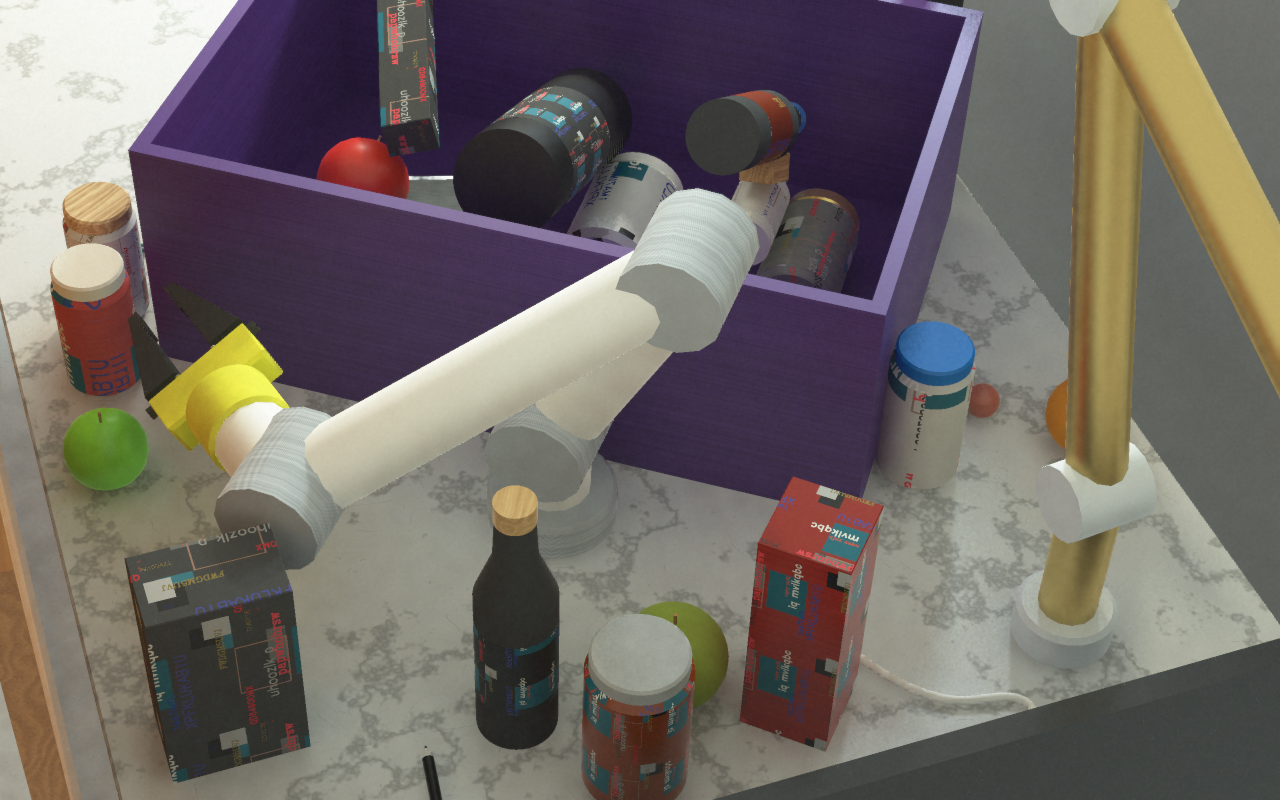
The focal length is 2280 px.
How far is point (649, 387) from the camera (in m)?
1.782
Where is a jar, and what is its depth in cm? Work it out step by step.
Location: (814, 241)
Opposite edges: (779, 228), (853, 253)
Size in the image = √((853 - 779)² + (253 - 228)²) = 78 px
True size ≈ 6.7 cm
Distance from the camera = focal length × true size / size in the image = 2280 × 6.7 / 78 = 195.8 cm
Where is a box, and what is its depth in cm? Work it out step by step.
Location: (220, 651)
Opposite edges: (146, 671), (297, 634)
Size in the image = √((297 - 146)² + (671 - 634)²) = 155 px
True size ≈ 10.3 cm
Distance from the camera = focal length × true size / size in the image = 2280 × 10.3 / 155 = 151.5 cm
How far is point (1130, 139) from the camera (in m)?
1.461
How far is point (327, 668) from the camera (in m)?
1.693
